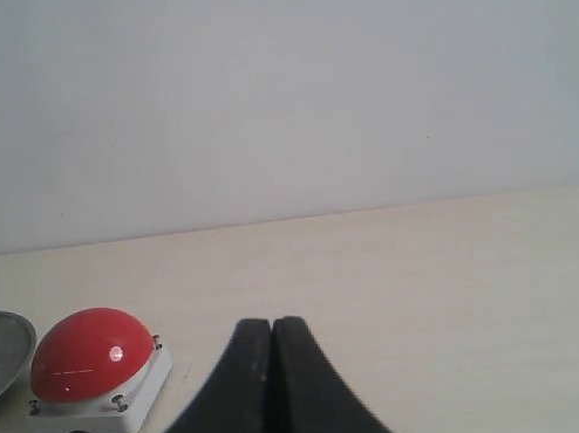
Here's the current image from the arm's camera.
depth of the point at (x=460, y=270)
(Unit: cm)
54.4 cm

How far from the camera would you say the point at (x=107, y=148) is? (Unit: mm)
666 mm

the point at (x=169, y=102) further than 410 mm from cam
yes

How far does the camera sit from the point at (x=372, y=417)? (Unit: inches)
3.3 in

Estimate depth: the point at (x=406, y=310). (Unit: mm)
499 mm

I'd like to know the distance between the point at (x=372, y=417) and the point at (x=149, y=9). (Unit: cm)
58.6 cm

